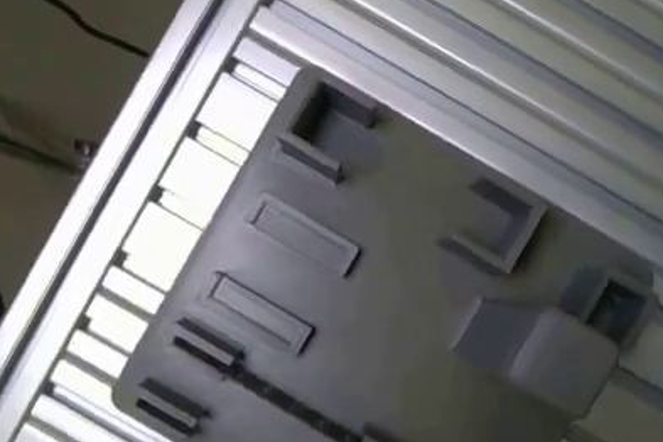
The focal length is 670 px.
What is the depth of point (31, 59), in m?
1.145
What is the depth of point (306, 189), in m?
0.344
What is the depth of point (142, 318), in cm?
35.5
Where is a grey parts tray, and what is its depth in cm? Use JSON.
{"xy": [380, 307], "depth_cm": 34.6}
